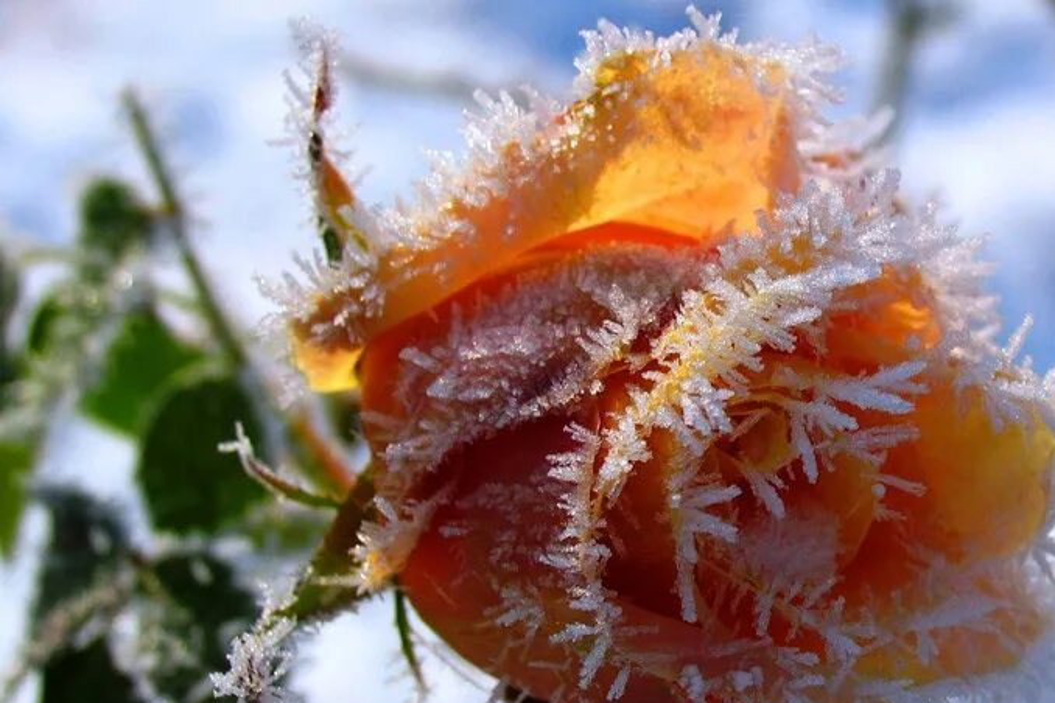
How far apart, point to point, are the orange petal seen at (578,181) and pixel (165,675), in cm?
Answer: 6 cm
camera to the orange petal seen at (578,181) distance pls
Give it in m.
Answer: 0.15 m
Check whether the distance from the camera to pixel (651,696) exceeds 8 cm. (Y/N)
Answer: Y
